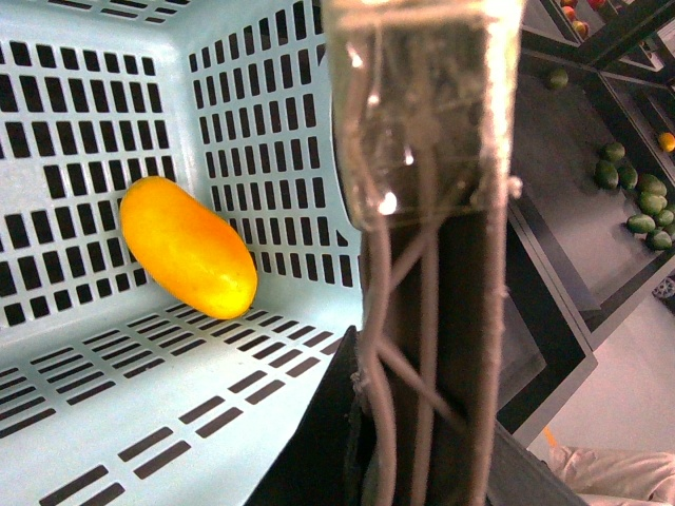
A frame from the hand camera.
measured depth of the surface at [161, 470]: 18 centimetres
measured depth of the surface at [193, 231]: 28 centimetres
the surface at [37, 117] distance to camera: 26 centimetres
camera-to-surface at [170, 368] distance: 24 centimetres
